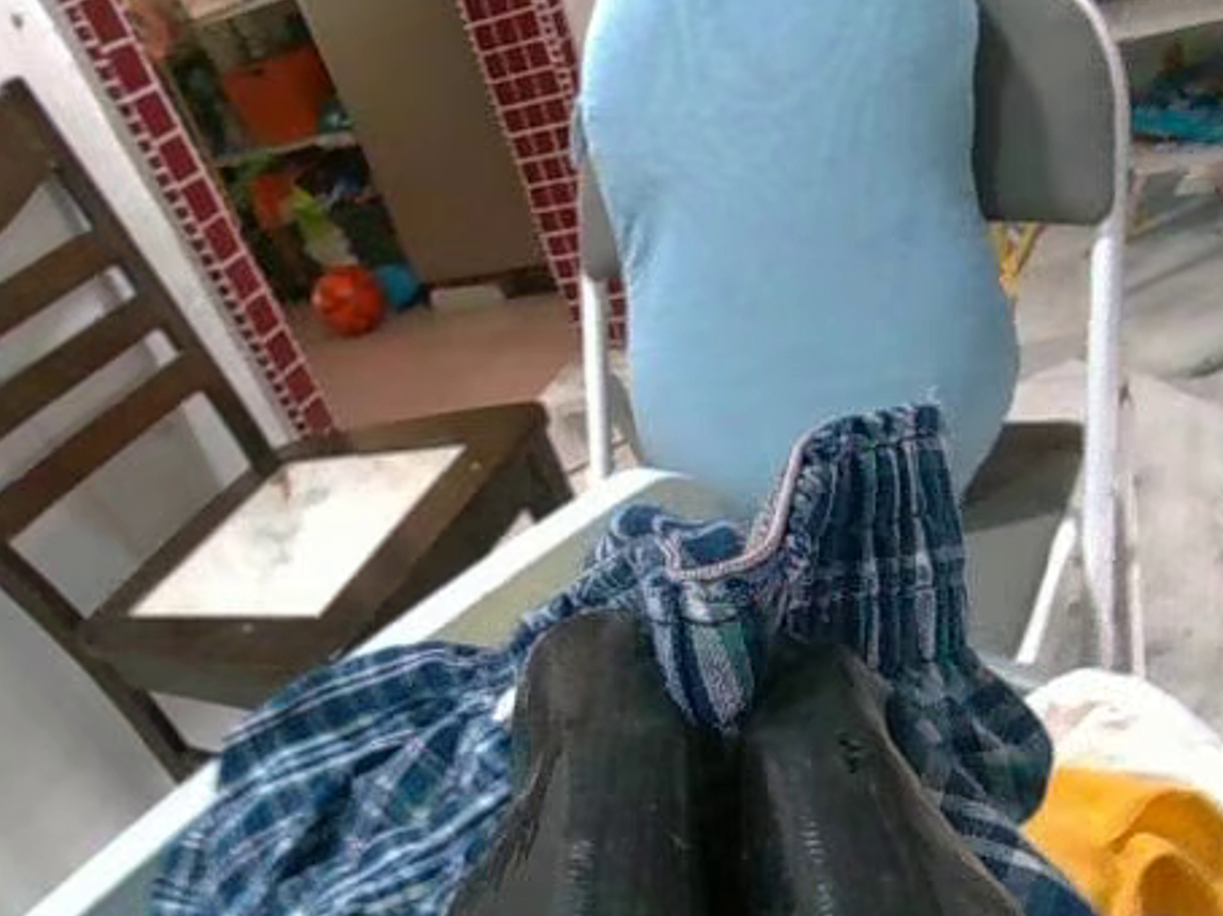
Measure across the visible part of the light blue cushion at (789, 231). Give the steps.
Physical size ≈ 26.7 cm
Edge pixels: (622, 251), (978, 210)
Apparent size = √((978 - 622)² + (251 - 210)²) = 358 px
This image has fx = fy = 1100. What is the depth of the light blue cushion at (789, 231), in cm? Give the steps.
Distance from the camera = focal length · physical size / apparent size = 1100 · 26.7 / 358 = 82.0 cm
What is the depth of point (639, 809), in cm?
6.7
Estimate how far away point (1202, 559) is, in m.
1.270
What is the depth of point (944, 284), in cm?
74.9
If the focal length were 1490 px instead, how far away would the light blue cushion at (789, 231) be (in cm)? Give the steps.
Distance from the camera = focal length · physical size / apparent size = 1490 · 26.7 / 358 = 111.1 cm
